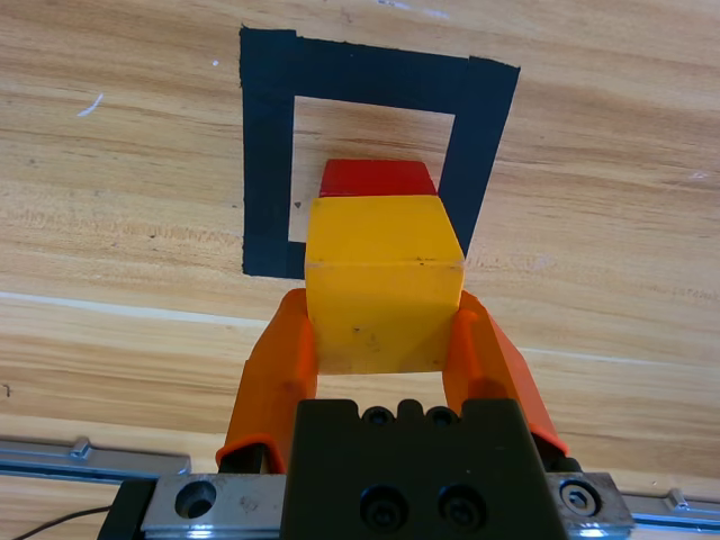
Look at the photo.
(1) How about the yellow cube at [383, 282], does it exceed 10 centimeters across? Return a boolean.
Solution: False
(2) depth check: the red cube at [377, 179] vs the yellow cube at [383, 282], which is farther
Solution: The red cube.
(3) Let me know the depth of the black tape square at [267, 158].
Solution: ~18 centimeters.
